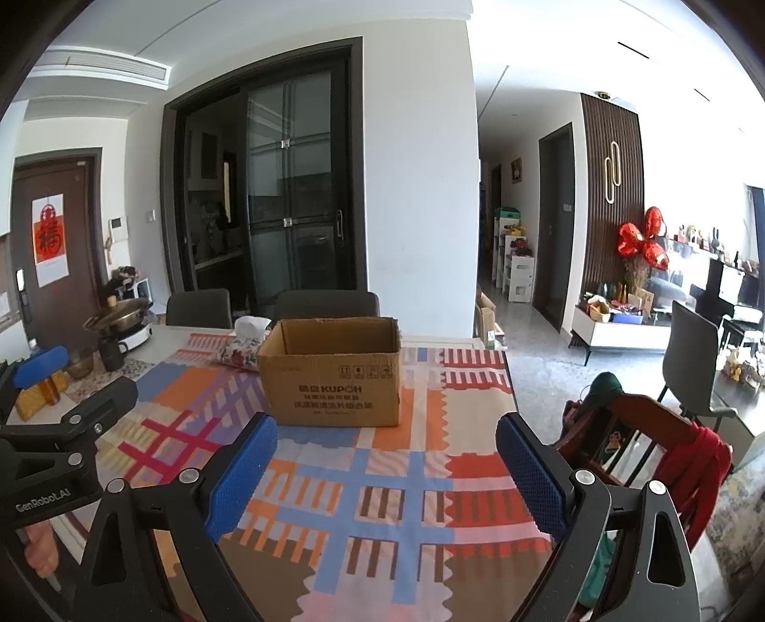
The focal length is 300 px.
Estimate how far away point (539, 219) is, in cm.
301.9
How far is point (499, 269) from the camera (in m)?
3.963
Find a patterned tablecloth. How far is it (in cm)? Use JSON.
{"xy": [383, 483], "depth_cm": 38.1}
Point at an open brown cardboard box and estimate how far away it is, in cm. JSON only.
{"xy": [333, 371], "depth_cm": 44.5}
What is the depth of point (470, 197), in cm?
137.3
